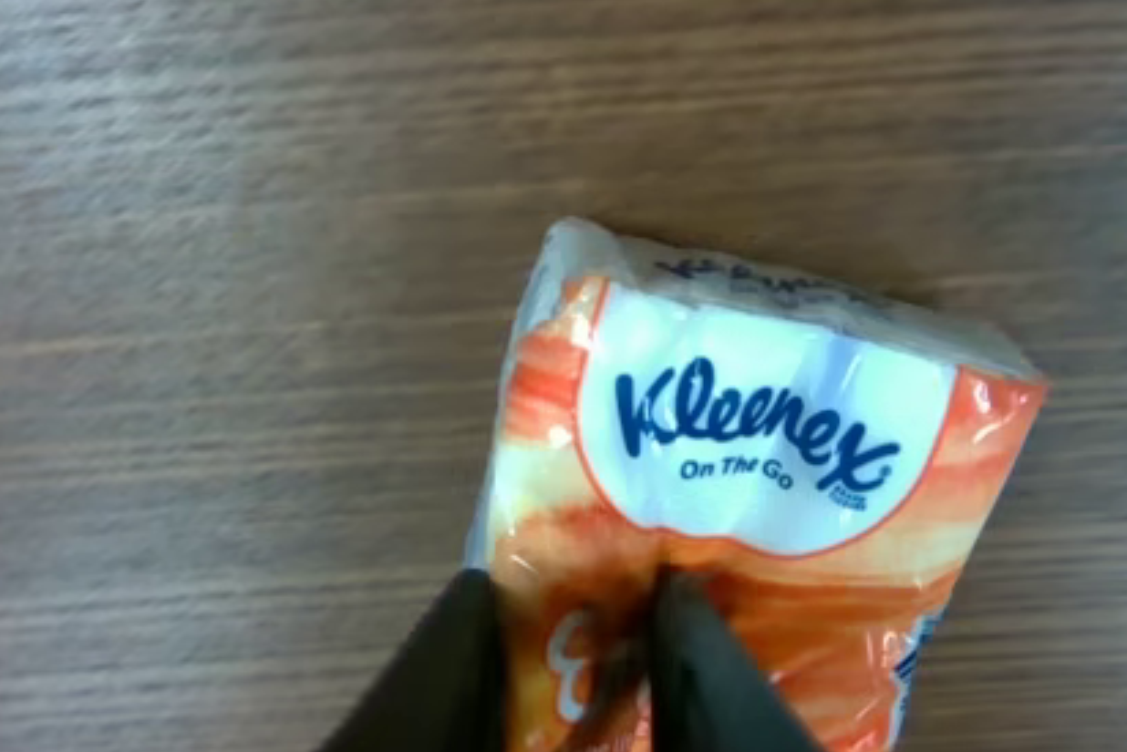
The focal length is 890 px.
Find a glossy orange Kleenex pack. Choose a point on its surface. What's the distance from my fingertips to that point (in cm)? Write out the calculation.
Where the fingertips would meet: pixel (572, 611), depth ≈ 9.5 cm
Glossy orange Kleenex pack: pixel (761, 422), depth ≈ 8.4 cm
Forward = object depth - fingertip depth = 8.4 - 9.5 = -1.1 cm
Right of the fingertips ≈ 1.8 cm
Down from the fingertips ≈ -2.2 cm
Distance = sqrt(forward^2 + right^2 + down^2) = sqrt((-1.1)^2 + 1.8^2 + (-2.2)^2) = 3.0 cm
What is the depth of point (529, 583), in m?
0.085
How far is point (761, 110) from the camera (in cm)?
10.4
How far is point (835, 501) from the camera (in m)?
0.086
